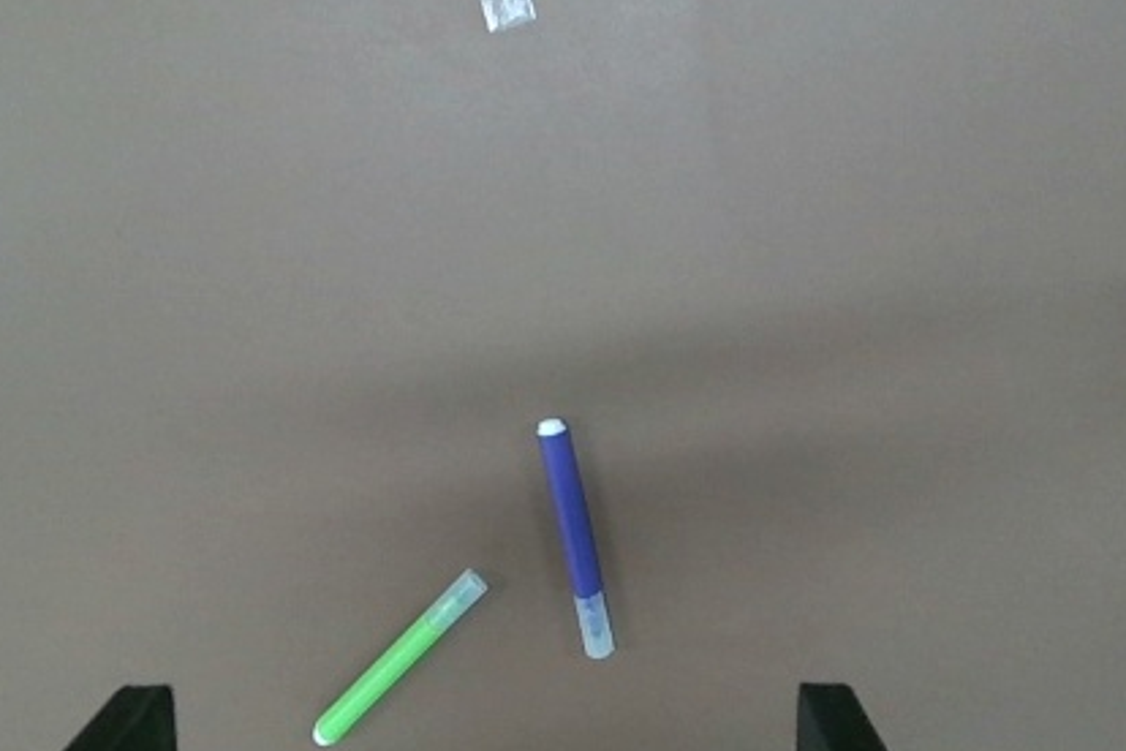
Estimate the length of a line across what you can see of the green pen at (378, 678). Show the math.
True span ≈ 13.4 cm
Opposite edges: (316, 741), (480, 577)
Apparent span = √((480 - 316)² + (741 - 577)²) = 232 px
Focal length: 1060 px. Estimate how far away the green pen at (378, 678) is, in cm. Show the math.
Depth = focal length · true span / apparent span = 1060 · 13.4 / 232 = 61.2 cm
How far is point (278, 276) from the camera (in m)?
0.551
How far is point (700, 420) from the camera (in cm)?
55.1
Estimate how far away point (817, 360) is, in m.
0.542
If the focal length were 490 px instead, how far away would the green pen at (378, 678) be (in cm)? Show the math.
Depth = focal length · true span / apparent span = 490 · 13.4 / 232 = 28.3 cm
